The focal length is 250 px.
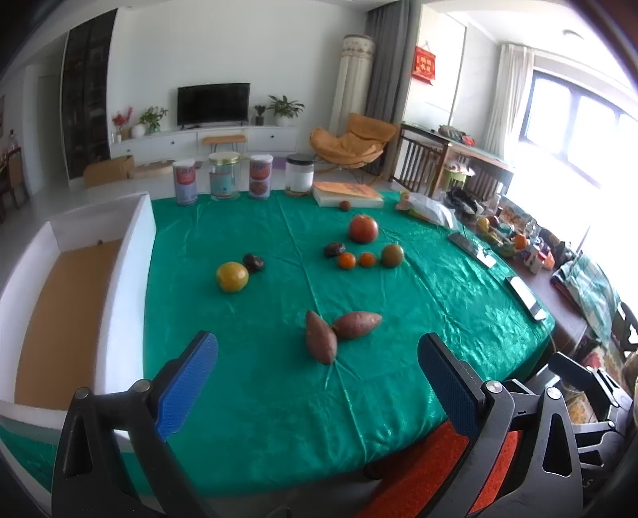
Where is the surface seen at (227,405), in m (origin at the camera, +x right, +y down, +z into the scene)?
(-0.105, 0.167, 0.243)

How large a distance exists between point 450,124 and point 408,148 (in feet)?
3.000

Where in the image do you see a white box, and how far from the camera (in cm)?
(120, 287), 23.4 cm

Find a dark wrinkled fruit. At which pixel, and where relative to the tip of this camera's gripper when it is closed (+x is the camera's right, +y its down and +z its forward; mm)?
(253,262), offset (-107, -36, 286)

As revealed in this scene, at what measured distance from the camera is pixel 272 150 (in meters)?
2.680

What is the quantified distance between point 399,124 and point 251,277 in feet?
8.392

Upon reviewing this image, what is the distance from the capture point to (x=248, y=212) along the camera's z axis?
0.603 m

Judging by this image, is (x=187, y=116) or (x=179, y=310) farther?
(x=187, y=116)

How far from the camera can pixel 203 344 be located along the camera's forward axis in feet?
0.316

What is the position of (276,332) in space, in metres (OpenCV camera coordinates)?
(-0.056, 0.099, 0.339)

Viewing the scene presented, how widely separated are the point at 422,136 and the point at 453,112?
880 mm

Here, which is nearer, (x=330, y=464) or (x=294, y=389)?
(x=330, y=464)

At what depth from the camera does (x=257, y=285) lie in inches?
16.05

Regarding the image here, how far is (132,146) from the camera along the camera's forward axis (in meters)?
2.012

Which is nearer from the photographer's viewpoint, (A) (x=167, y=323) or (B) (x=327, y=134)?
(A) (x=167, y=323)

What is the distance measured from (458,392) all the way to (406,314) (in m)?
0.348

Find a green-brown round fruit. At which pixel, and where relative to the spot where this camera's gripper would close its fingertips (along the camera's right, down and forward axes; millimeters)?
(392, 255), offset (155, -51, 353)

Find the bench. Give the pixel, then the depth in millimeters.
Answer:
(225, 139), 2322 millimeters

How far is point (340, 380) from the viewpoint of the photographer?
0.291m

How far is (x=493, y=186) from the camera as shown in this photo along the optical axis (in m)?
2.501

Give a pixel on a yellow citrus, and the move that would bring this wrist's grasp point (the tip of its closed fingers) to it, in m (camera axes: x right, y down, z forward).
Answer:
(232, 276), offset (-0.129, -0.015, 0.236)

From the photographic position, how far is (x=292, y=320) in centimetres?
36.2
